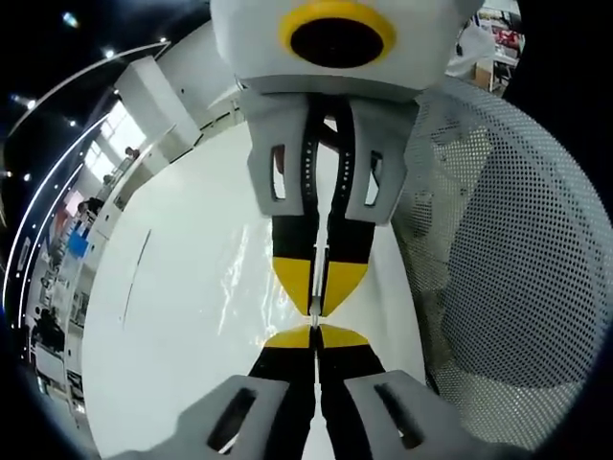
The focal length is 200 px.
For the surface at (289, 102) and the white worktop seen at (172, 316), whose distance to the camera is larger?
The white worktop seen at (172, 316), it's more distant.
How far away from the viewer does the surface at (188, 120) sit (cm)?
303.4 cm from the camera.
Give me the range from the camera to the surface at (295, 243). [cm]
About 11.2 cm from the camera.
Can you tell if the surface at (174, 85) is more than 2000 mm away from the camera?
yes
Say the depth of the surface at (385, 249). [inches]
Approximately 8.8 in.
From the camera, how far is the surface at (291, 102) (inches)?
It's 3.1 in away.
